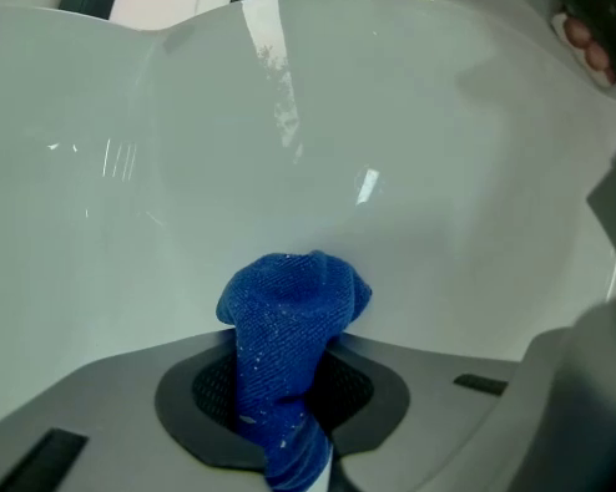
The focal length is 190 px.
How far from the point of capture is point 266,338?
0.073 meters

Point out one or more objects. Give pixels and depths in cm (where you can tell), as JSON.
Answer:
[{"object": "white bathtub wall", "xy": [250, 155]}, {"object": "blue cloth", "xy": [287, 335], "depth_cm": 7.4}]

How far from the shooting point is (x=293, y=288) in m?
0.089

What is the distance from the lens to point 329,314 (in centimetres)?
8.3

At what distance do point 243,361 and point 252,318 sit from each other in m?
0.020

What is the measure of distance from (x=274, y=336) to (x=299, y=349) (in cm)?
1.2

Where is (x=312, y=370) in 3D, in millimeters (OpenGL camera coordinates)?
(4, -57, -79)

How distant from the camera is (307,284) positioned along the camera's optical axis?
0.296 ft

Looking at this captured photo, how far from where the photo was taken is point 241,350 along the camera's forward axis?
7.3 cm

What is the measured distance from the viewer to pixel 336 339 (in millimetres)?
88

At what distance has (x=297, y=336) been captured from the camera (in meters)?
0.075

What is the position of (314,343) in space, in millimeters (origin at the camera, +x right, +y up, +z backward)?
(4, -43, -78)

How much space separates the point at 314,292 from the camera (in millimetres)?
89
